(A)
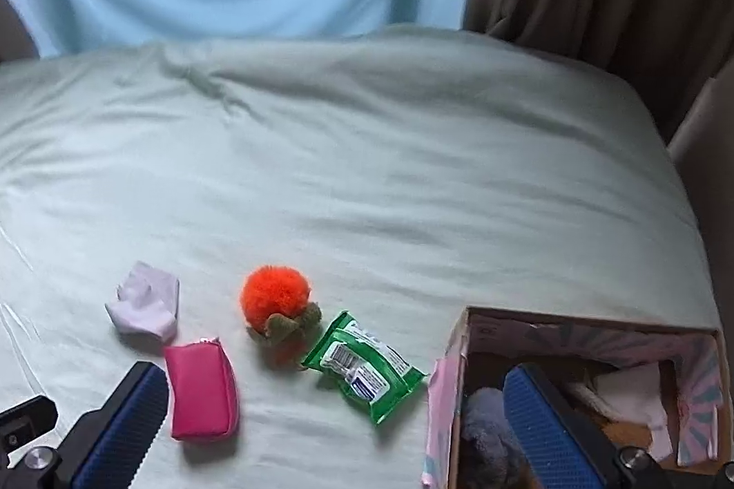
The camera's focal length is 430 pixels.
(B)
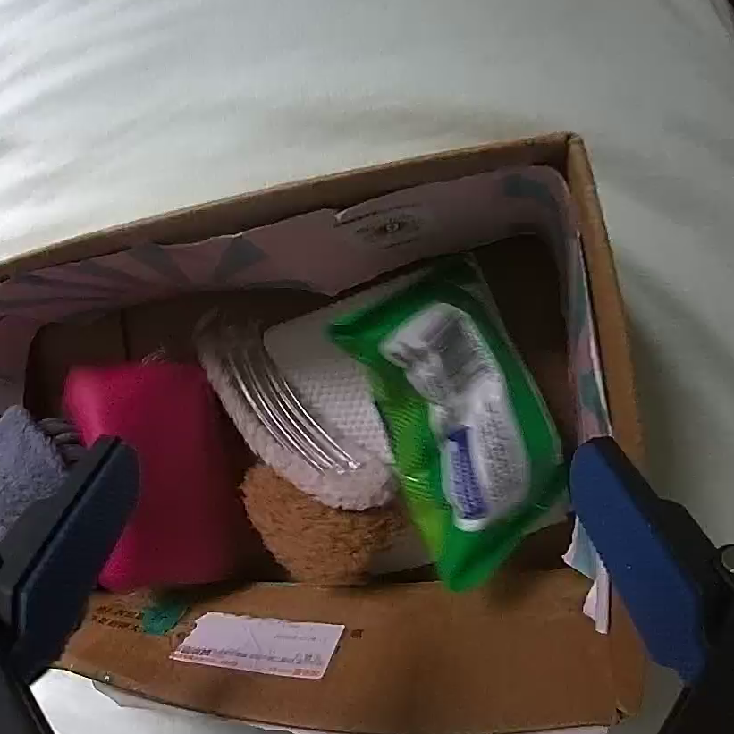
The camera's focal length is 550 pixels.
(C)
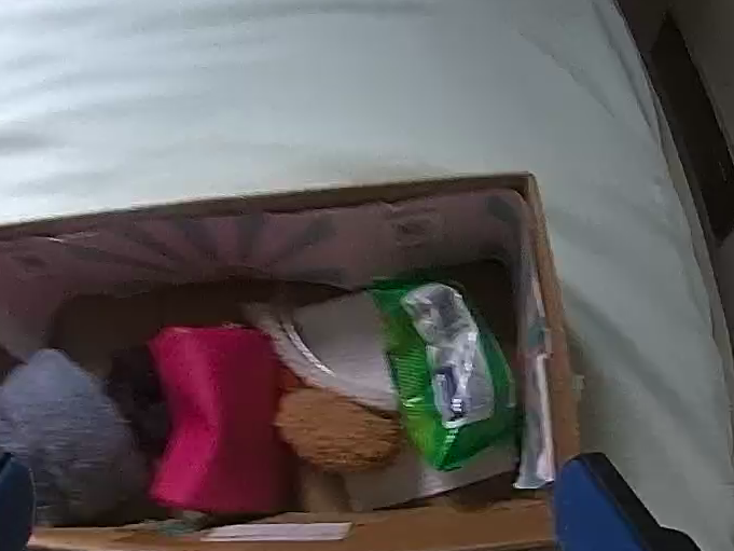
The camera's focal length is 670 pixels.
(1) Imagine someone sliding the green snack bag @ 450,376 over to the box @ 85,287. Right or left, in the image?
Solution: Left
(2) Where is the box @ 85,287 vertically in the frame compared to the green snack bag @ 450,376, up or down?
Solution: Up
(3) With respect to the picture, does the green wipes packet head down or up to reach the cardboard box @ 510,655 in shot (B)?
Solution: Down
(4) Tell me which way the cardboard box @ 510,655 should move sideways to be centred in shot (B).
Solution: Left
